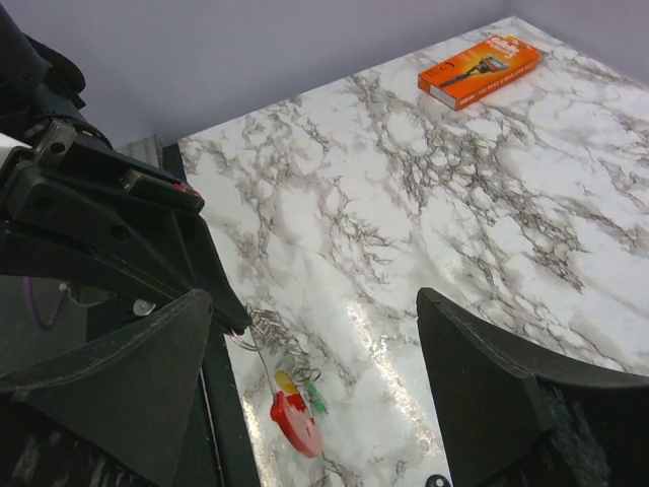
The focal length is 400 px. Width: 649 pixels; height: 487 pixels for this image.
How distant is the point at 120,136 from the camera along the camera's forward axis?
2.339ft

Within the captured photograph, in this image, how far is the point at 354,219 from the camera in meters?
0.536

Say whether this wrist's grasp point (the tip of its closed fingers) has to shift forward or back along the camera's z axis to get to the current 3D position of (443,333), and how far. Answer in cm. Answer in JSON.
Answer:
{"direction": "back", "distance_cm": 3.4}

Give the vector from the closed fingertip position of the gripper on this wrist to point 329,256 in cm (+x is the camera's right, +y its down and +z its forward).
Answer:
(0.8, -0.6, 35.8)

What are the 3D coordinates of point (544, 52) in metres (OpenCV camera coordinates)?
(0.385, -0.344, 0.699)

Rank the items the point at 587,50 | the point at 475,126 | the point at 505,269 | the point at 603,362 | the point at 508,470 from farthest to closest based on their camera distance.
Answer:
the point at 587,50 > the point at 475,126 > the point at 505,269 > the point at 603,362 > the point at 508,470

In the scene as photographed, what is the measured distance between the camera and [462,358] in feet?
0.322

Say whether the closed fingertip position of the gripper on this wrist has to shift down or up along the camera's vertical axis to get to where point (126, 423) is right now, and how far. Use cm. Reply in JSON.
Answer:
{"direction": "down", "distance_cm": 2.0}

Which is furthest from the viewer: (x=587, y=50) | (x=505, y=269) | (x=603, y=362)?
(x=587, y=50)

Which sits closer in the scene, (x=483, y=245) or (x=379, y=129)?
(x=483, y=245)

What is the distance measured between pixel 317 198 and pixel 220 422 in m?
0.314

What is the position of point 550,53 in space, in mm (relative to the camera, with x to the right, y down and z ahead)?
(394, -339, 694)

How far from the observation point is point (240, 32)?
26.15 inches

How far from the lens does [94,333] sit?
49.0 cm

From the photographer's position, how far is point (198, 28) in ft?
2.084

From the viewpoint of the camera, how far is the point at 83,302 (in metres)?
0.524

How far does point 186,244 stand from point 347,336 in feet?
0.818

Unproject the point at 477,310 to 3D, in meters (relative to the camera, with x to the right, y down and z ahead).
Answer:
(0.162, 0.070, 0.429)

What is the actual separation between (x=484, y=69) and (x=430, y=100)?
0.102m

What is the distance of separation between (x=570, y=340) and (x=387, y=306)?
18.5cm

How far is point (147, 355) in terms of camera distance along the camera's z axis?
0.098 m

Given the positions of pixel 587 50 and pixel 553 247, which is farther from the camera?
pixel 587 50

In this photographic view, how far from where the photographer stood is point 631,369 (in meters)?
0.368

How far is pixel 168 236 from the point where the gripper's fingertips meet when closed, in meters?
0.117

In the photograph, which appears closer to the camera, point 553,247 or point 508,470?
point 508,470

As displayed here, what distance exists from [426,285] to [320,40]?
515 mm

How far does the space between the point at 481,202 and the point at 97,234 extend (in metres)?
0.456
